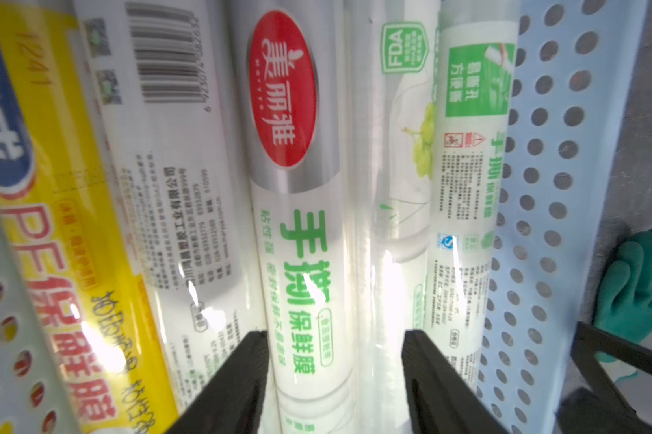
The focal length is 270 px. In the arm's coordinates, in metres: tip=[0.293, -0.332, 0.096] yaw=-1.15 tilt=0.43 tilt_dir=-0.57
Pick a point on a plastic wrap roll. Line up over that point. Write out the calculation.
Plastic wrap roll: pixel (392, 0)
Going straight down, the gripper lands at: (308, 297)
Offset right in the picture ≈ 0.037 m
Offset up in the picture ≈ 0.117 m
Picture right, in the arm's axes = (cos(yaw), sin(yaw)) = (cos(-1.15), sin(-1.15)) = (0.408, -0.913)
Picture up, in the arm's axes = (-sin(yaw), cos(yaw)) = (0.913, 0.408)
Move = offset right · picture right + offset up · picture up = 0.037 · (0.408, -0.913) + 0.117 · (0.913, 0.408) = (0.122, 0.014) m
Goal = tip + move = (0.293, -0.332) + (0.122, 0.014) = (0.415, -0.318) m
Distance to move = √(0.122² + 0.014²) = 0.123 m
Lined up before the move (within 0.02 m)? 0.123 ≥ 0.02, so no
